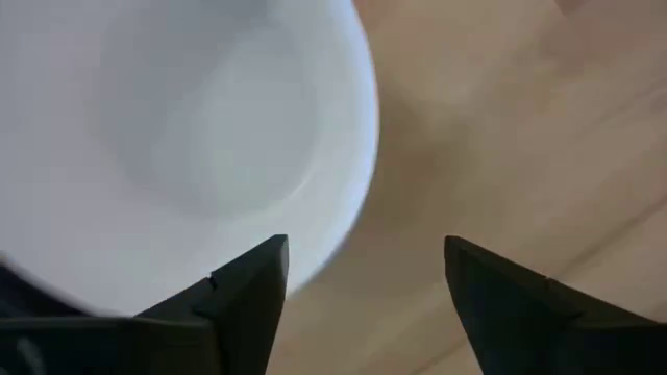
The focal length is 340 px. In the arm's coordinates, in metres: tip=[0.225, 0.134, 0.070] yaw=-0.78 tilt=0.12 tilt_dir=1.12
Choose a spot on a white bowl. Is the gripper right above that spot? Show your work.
White bowl: at (189, 107)
Where the gripper would land: (360, 190)
Offset right in the image ≈ -0.092 m
Offset up in the image ≈ 0.045 m
Image right, in the arm's axes = (cos(yaw), sin(yaw)) = (cos(-0.78), sin(-0.78)) = (0.711, -0.703)
Image up, in the arm's axes = (-sin(yaw), cos(yaw)) = (0.703, 0.711)
Move = offset right × image right + offset up × image up = -0.092 × (0.711, -0.703) + 0.045 × (0.703, 0.711) = (-0.034, 0.097) m
Goal = tip + move = (0.225, 0.134) + (-0.034, 0.097) = (0.191, 0.231) m
Distance to move = √((-0.034)² + 0.097²) = 0.103 m
Lined up (within 0.02 m)? 0.103 ≥ 0.02, so no
